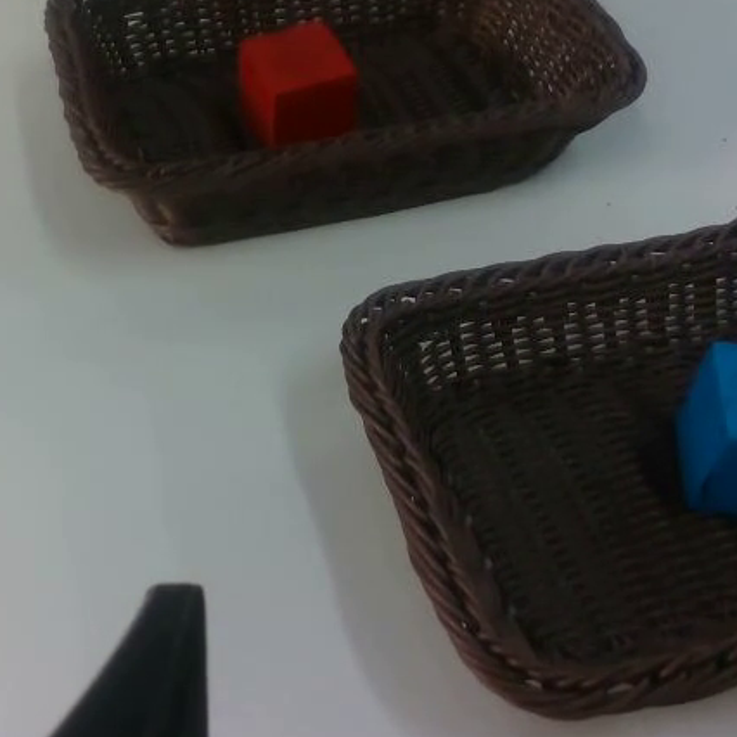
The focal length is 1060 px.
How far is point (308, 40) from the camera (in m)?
0.57
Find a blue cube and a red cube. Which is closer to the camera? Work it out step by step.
Blue cube: pixel (730, 417), depth ≈ 40.9 cm
Red cube: pixel (300, 83), depth ≈ 54.4 cm
Depths: 40.9 < 54.4
Closer to the camera: blue cube
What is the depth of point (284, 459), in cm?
47.8
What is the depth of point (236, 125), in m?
0.61
